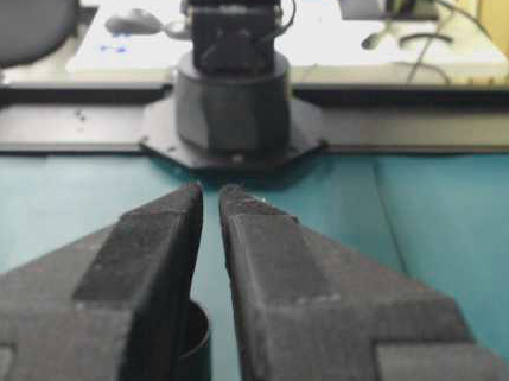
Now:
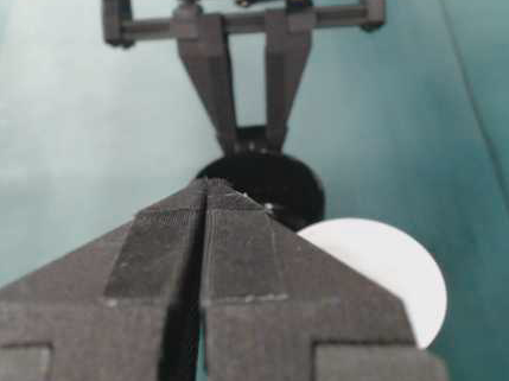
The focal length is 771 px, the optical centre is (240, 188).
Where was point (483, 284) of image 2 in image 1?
out of view
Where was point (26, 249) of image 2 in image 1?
out of view
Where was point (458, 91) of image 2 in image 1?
hidden
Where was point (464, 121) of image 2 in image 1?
hidden
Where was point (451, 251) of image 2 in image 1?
out of view
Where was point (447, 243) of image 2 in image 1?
out of view
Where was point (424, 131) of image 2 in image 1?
out of view
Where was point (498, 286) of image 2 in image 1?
out of view
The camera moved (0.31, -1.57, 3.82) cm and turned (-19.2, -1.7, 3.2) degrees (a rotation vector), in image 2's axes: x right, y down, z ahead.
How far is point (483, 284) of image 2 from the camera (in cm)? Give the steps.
In image 1: out of view, so can't triangulate
Depth ≈ 42.3 cm
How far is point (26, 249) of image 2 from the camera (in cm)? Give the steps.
In image 1: out of view, so can't triangulate
Depth ≈ 45.9 cm
